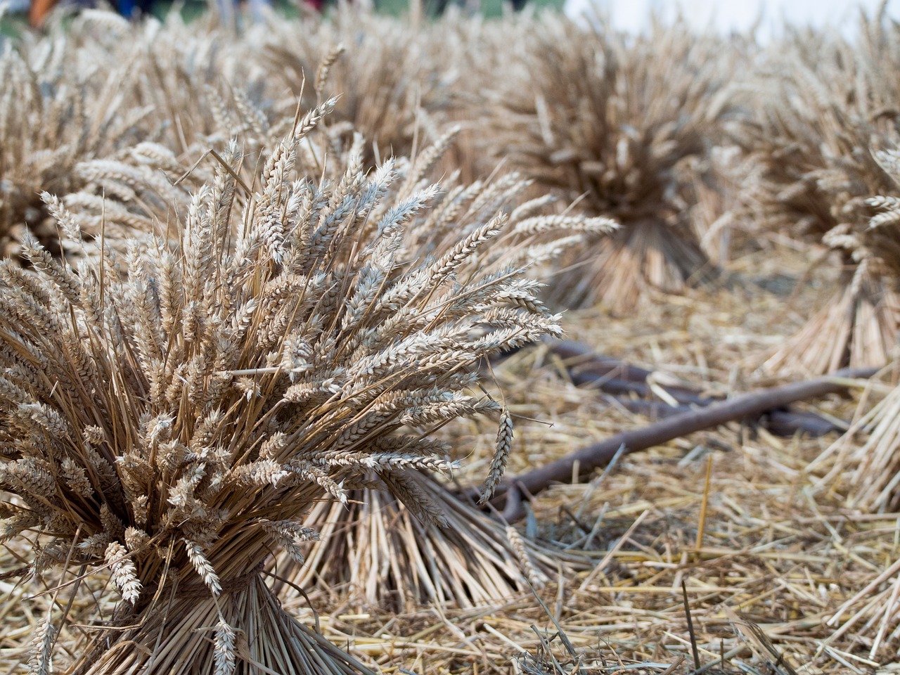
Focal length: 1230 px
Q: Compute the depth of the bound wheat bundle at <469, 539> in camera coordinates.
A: 51.0 in
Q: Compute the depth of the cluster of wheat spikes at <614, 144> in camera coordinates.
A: 88.5 in
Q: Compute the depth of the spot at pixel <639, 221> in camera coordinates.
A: 94.3 in
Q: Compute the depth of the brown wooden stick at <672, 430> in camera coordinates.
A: 63.0 in
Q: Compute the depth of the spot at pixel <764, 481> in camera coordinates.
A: 62.5 in
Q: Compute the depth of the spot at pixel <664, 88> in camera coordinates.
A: 88.8 in
